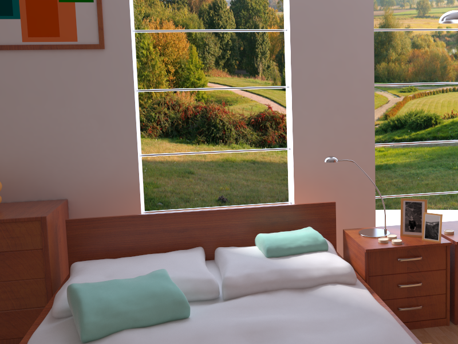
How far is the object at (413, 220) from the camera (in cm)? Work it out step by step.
Opposite edges: (413, 198), (413, 236)
Physical size ≈ 19.4 cm
Size in the image = 236 - 198 = 38 px
Focal length ≈ 510 px
Distance = focal length · physical size / size in the image = 510 · 19.4 / 38 = 260.4 cm
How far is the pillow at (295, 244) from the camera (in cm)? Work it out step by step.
Opposite edges: (257, 247), (325, 238)
Physical size ≈ 34.6 cm
Size in the image = √((325 - 257)² + (247 - 238)²) = 69 px
Distance = focal length · physical size / size in the image = 510 · 34.6 / 69 = 255.7 cm
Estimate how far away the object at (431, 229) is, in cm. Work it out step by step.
Opposite edges: (433, 213), (431, 241)
Physical size ≈ 13.7 cm
Size in the image = √((433 - 431)² + (241 - 213)²) = 28 px
Distance = focal length · physical size / size in the image = 510 · 13.7 / 28 = 249.5 cm
